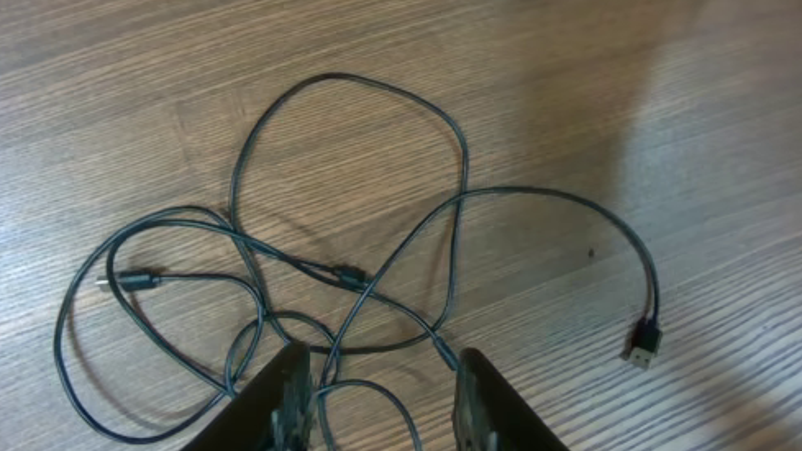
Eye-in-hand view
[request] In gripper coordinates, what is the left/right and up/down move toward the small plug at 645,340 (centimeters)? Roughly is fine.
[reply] right 18 centimeters, down 19 centimeters
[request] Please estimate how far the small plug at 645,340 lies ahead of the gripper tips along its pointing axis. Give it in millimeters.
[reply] roughly 210 millimeters
